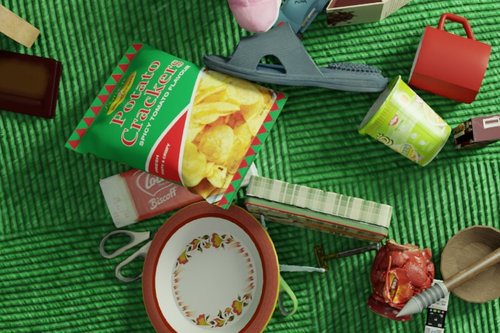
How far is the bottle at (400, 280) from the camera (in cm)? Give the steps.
Opposite edges: (409, 243), (391, 319)
Physical size: about 11.3 cm
Apparent size = sqrt((409 - 391)^2 + (319 - 243)^2) = 78 px
Focal length: about 680 px
Distance from the camera = focal length * physical size / apparent size = 680 * 11.3 / 78 = 98.5 cm
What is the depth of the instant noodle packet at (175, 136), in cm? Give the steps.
Opposite edges: (97, 94), (256, 154)
Physical size: about 23.7 cm
Apparent size = sqrt((256 - 97)^2 + (154 - 94)^2) = 170 px
Distance from the camera = focal length * physical size / apparent size = 680 * 23.7 / 170 = 94.8 cm
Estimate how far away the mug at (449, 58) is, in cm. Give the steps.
Opposite edges: (464, 18), (440, 96)
Physical size: about 11.8 cm
Apparent size = sqrt((464 - 440)^2 + (96 - 18)^2) = 82 px
Distance from the camera = focal length * physical size / apparent size = 680 * 11.8 / 82 = 97.9 cm
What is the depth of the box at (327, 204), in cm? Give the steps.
Opposite edges: (244, 193), (388, 226)
Physical size: about 21.1 cm
Apparent size = sqrt((388 - 244)^2 + (226 - 193)^2) = 148 px
Distance from the camera = focal length * physical size / apparent size = 680 * 21.1 / 148 = 96.9 cm
